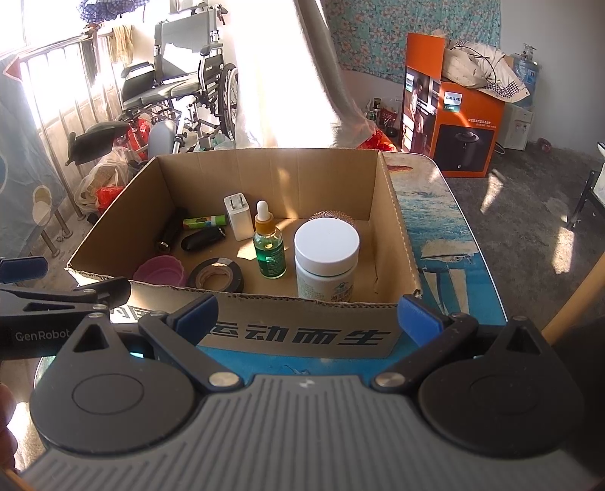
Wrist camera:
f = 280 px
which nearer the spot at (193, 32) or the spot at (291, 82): spot at (291, 82)
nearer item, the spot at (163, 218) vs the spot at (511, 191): spot at (163, 218)
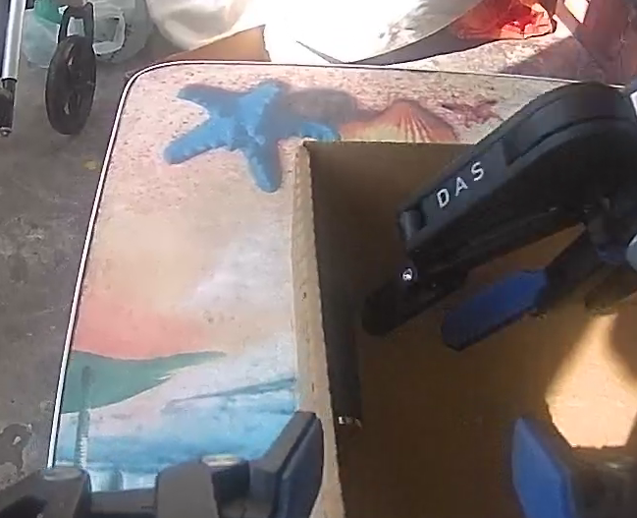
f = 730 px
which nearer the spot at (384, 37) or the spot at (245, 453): spot at (245, 453)
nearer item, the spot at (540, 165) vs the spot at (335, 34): spot at (540, 165)
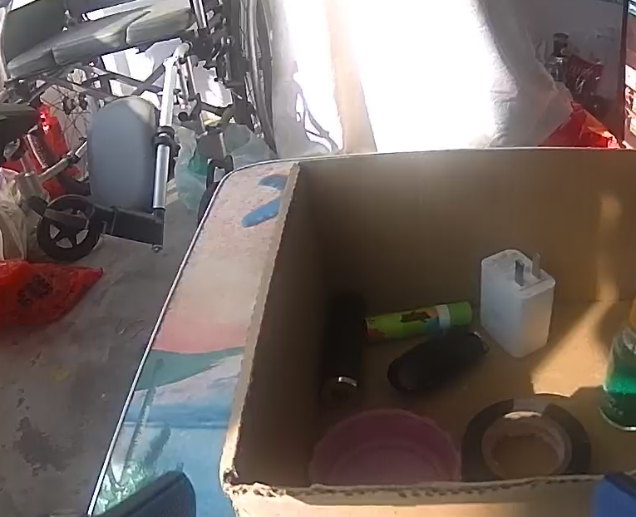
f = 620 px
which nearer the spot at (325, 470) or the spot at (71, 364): spot at (325, 470)
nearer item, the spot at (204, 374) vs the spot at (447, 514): spot at (447, 514)
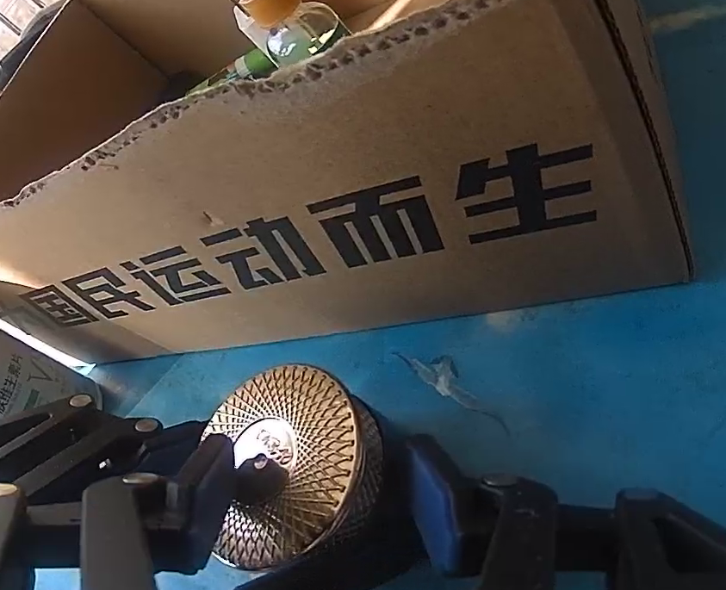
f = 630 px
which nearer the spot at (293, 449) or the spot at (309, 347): spot at (293, 449)
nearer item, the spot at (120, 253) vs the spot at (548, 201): spot at (548, 201)
